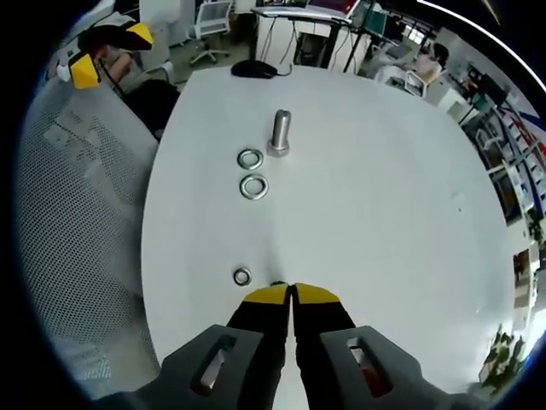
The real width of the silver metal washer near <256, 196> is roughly three centimetres.
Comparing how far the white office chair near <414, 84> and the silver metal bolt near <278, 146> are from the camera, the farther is the white office chair.
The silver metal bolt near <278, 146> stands seven centimetres high.
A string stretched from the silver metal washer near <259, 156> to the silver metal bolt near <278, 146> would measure three centimetres.
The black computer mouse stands three centimetres high.
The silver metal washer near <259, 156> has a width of four centimetres.
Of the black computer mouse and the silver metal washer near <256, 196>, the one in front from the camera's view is the silver metal washer.
